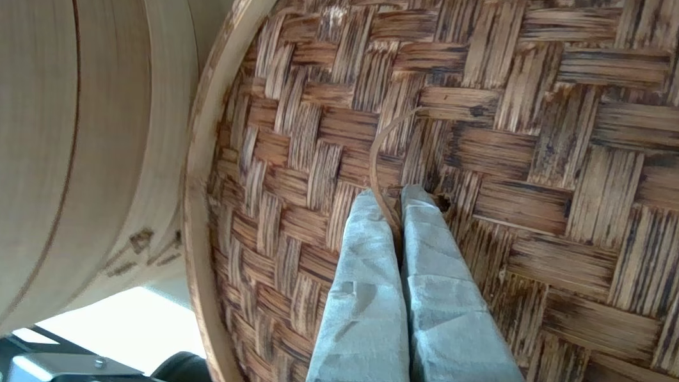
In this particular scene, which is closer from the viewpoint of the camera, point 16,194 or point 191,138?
point 16,194

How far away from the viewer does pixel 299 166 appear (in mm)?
170

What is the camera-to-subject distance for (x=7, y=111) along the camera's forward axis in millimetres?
133

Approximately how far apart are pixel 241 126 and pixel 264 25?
44mm

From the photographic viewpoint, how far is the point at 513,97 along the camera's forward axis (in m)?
0.122

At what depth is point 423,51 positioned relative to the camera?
0.137 m

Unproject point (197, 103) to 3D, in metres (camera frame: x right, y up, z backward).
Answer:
(-0.065, 0.040, -0.192)

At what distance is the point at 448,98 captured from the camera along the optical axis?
0.436 feet

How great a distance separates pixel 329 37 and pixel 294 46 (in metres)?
0.017

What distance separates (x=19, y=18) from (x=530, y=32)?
156 mm

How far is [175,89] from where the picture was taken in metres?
0.187

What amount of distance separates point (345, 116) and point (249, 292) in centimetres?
9.3

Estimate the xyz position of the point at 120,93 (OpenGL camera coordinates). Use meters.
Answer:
(-0.085, 0.038, -0.164)

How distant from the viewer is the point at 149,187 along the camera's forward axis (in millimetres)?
187

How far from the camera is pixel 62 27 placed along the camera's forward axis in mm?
143

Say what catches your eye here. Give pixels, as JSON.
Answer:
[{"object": "weave", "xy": [588, 162]}]
